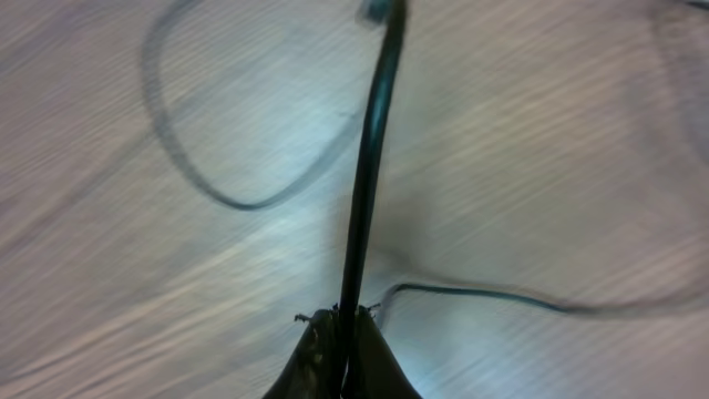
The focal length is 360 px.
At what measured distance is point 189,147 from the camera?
0.907 feet

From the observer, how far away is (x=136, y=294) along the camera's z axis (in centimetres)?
28.3

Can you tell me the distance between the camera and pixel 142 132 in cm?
27.6

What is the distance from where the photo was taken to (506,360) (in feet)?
0.945

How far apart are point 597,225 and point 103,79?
402 mm

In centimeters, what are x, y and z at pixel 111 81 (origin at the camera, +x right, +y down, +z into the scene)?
(-18.4, -8.9, 27.3)

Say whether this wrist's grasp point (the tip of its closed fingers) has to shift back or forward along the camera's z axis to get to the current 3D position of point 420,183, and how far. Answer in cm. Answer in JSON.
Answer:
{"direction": "forward", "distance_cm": 18.5}

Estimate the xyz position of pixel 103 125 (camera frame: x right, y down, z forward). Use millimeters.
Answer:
(-192, -56, 275)

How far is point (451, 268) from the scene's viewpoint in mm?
283

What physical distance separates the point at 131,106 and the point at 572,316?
1.261 ft

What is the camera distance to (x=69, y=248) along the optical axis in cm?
28.1

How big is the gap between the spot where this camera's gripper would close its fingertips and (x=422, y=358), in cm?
22.2

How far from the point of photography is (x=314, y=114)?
27.6 cm

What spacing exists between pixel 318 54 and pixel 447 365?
0.265 meters

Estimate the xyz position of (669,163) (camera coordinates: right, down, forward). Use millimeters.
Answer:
(250, -27, 280)

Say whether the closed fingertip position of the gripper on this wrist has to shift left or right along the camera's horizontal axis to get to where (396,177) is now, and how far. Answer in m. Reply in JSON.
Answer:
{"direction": "right", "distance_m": 0.035}

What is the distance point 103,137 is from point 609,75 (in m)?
0.395

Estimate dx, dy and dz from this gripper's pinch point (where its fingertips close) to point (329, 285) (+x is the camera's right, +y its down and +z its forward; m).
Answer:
(-0.017, 0.034, 0.189)

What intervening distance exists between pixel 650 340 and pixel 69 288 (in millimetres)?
468

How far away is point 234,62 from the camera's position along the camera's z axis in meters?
0.273

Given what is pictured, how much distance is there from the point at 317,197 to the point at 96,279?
0.187 meters

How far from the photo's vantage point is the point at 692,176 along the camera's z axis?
280 millimetres
